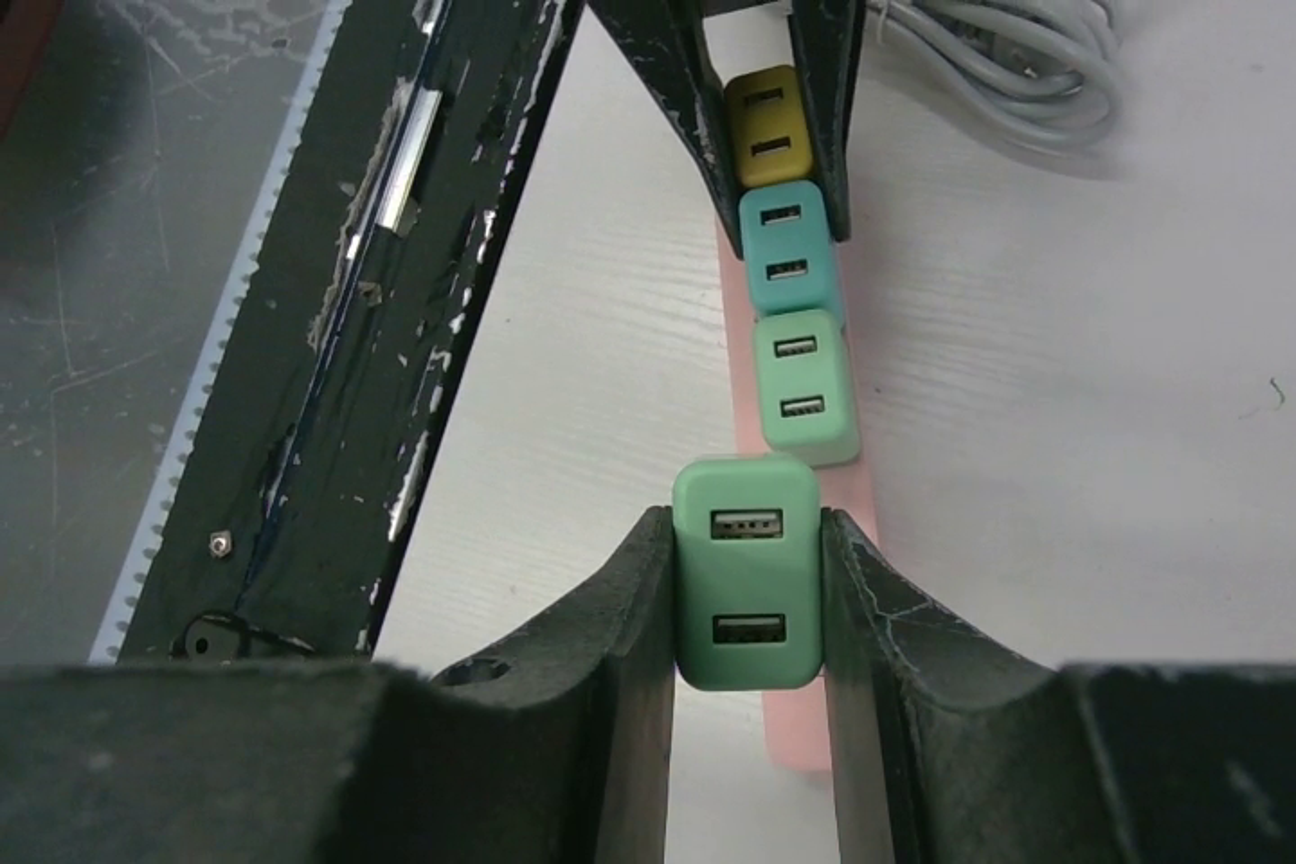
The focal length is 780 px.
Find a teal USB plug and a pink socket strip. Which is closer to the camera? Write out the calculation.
Teal USB plug: at (744, 495), depth ≈ 13.1 cm
Pink socket strip: at (798, 742), depth ≈ 25.2 cm
Depths: 13.1 < 25.2
Answer: teal USB plug
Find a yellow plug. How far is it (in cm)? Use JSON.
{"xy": [765, 112], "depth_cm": 24.3}
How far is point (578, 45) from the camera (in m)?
0.351
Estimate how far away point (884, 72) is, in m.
0.317
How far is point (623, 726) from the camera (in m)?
0.077
